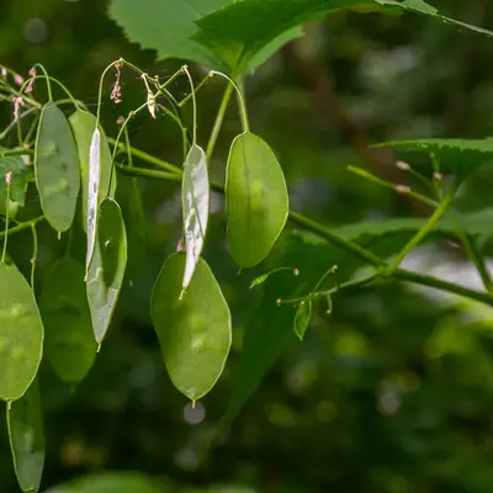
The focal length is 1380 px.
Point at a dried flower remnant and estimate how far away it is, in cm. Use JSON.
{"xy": [149, 97], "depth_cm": 50.8}
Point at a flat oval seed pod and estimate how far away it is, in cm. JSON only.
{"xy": [195, 208], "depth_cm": 47.6}
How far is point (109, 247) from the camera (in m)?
0.497
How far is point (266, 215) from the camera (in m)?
0.499
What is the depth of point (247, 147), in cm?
50.2
